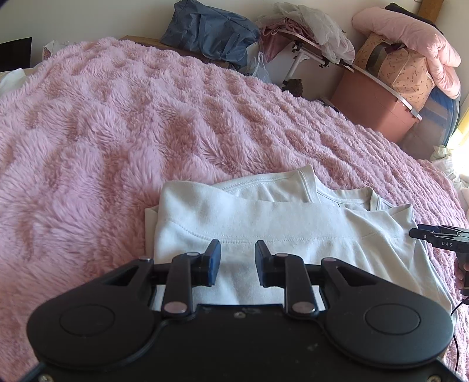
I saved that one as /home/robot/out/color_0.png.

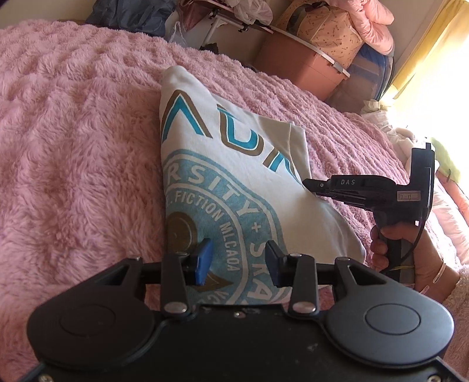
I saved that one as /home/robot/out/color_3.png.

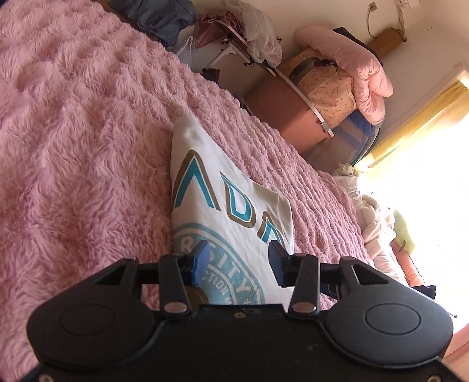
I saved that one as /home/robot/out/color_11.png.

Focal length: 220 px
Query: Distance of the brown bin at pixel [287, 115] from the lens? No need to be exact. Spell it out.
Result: Fifty-two inches.
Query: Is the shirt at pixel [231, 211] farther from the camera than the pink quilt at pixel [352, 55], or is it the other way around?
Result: The pink quilt.
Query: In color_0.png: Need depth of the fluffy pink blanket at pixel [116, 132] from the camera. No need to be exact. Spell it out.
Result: Nine inches.
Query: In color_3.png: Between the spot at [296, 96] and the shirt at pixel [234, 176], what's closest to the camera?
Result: The shirt at pixel [234, 176].
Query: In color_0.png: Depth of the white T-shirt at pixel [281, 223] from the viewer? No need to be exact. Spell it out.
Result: Nine inches.
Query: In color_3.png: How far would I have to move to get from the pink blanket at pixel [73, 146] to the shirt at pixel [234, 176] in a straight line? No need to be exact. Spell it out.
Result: Seven inches.
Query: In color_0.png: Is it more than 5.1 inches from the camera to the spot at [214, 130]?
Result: Yes.
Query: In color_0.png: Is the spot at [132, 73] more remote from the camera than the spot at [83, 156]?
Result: Yes.
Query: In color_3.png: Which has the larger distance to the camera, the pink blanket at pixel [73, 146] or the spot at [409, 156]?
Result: The spot at [409, 156].
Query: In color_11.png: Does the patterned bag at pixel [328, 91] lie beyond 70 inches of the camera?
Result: No.
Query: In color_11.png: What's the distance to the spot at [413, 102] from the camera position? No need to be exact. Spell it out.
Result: Forty-nine inches.
